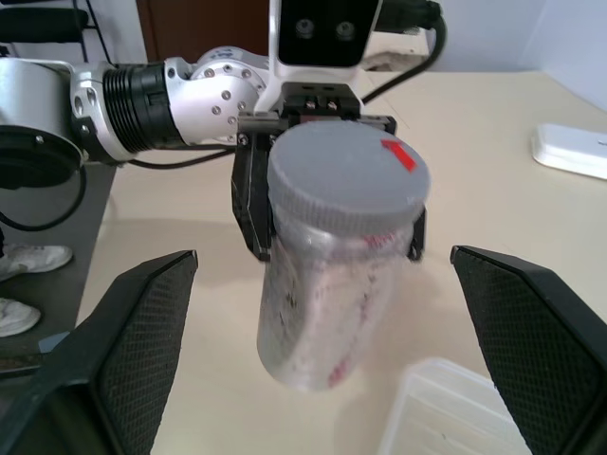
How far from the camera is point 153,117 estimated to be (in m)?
0.23

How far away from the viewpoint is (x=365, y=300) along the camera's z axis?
122 mm

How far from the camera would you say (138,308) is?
0.224 ft

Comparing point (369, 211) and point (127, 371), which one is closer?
point (127, 371)

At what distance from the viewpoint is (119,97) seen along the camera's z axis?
23.0cm

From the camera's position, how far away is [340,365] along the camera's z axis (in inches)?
5.60

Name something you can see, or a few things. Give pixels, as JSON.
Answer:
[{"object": "clear plastic box", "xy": [446, 413]}]

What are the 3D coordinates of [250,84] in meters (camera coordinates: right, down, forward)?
(-0.030, -0.086, 0.230)

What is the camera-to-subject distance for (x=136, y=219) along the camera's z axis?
38.8 centimetres

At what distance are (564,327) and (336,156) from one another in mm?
68

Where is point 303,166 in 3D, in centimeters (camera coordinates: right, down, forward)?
(0.1, -1.6, 10.3)

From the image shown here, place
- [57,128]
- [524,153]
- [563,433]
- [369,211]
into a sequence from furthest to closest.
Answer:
[524,153] → [57,128] → [369,211] → [563,433]

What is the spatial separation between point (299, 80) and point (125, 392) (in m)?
0.15

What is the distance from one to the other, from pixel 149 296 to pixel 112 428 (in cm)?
2.3

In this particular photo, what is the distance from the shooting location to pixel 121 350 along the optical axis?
0.06m

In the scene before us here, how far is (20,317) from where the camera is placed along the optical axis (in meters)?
0.97

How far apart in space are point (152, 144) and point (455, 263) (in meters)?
0.21

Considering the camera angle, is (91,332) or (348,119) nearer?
(91,332)
